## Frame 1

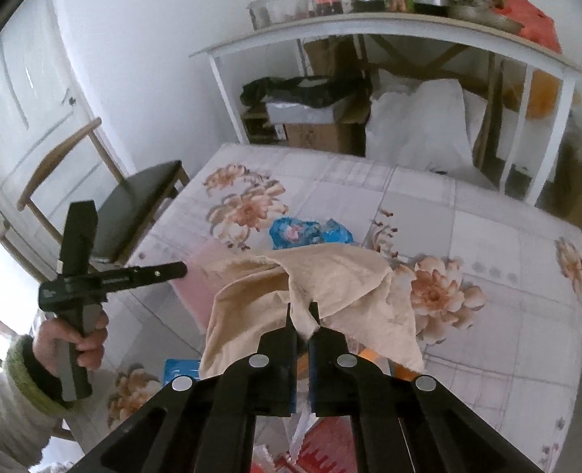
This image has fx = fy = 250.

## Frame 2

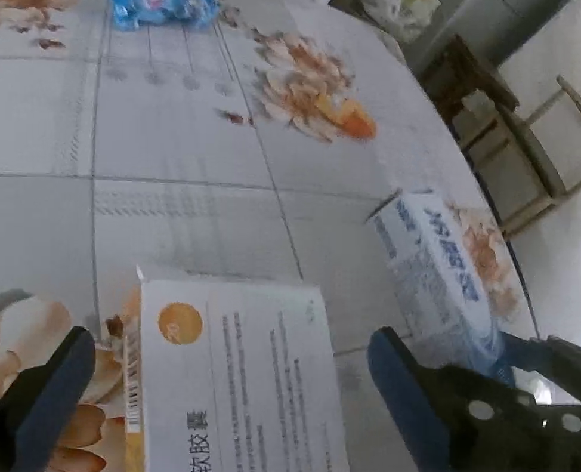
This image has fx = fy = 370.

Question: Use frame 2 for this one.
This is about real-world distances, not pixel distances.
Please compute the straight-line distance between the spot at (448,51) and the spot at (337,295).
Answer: Around 1.645 metres.

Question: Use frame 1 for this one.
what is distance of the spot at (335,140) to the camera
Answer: The depth is 0.946 metres.

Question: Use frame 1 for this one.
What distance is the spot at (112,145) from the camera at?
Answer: Roughly 1.056 metres from the viewpoint.

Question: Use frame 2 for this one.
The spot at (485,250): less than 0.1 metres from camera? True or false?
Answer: False

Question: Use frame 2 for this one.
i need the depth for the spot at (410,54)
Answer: Depth: 1.632 metres.

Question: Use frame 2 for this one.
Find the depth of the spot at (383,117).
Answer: Roughly 0.338 metres.

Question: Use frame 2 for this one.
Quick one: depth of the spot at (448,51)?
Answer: 1.409 metres from the camera.

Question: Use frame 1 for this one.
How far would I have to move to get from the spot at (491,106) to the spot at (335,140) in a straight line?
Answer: They're about 0.818 metres apart.

